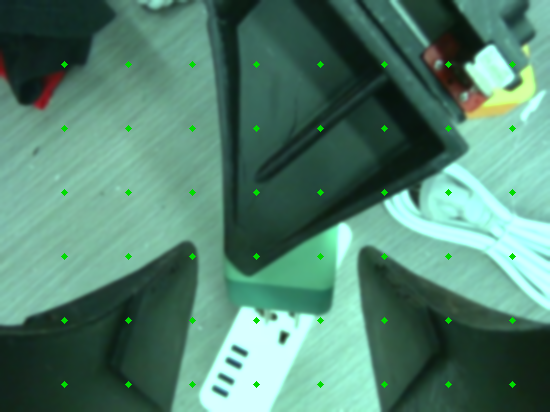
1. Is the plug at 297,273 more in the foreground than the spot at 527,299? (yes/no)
yes
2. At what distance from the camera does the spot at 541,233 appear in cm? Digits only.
27
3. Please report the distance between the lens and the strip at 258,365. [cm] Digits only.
26
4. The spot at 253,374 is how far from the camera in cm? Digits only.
26
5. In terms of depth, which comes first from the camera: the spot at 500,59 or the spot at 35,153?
spot at 500,59
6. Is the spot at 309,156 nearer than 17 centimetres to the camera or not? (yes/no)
yes
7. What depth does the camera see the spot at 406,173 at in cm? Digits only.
9
